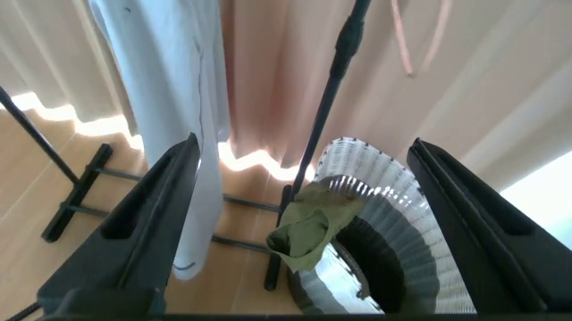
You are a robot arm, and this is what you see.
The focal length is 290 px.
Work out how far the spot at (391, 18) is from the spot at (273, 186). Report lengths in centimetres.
70.4 centimetres
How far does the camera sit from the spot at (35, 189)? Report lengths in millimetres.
950 millimetres
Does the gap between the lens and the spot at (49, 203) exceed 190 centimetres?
no
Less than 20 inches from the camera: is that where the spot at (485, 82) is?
no
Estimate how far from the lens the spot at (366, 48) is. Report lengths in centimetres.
71.5 centimetres
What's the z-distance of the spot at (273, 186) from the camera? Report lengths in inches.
44.6 inches
